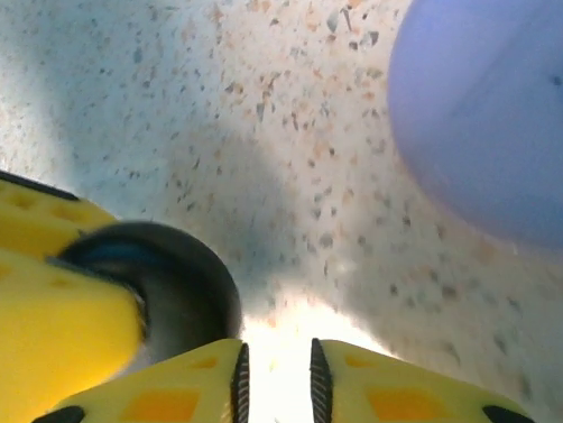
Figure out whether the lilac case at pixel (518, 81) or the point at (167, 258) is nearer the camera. lilac case at pixel (518, 81)
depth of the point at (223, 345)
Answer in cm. 8.5
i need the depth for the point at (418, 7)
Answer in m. 0.064
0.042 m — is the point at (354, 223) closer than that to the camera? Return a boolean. False
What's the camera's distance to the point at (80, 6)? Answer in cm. 15.2
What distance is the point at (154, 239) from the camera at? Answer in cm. 9.5
